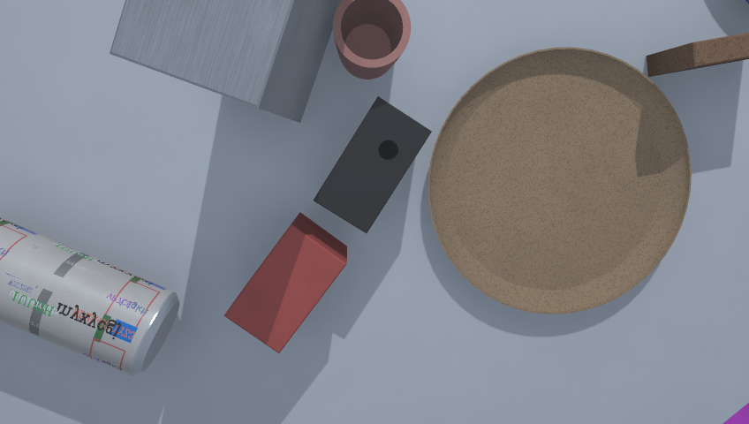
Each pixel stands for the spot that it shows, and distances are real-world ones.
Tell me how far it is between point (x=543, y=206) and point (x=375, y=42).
15 centimetres
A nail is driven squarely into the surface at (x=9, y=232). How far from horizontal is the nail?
15 deg
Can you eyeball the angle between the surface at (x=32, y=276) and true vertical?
59 deg
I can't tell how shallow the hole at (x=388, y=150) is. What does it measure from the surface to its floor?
2 centimetres
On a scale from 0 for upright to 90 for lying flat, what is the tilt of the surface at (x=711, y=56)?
90 deg
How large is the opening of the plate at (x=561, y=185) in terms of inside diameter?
17 centimetres
